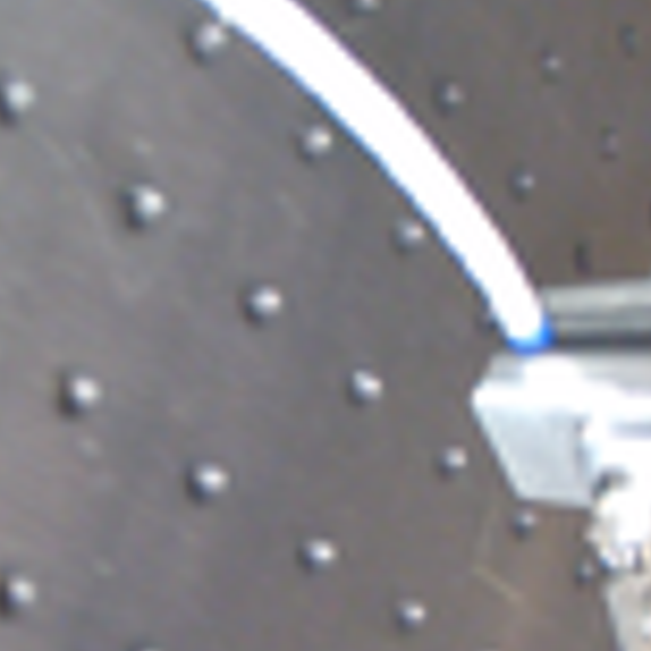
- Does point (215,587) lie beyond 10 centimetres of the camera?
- yes
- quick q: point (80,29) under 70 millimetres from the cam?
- no
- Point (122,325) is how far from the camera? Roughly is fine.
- approximately 13 centimetres
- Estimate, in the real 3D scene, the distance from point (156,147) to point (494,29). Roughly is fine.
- approximately 8 centimetres
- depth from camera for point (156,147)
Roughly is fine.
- approximately 14 centimetres
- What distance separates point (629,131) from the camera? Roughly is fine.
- approximately 21 centimetres
